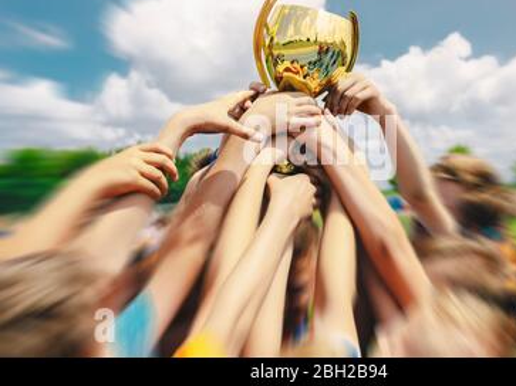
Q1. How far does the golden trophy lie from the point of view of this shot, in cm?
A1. around 116 cm

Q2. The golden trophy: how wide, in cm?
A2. around 18 cm

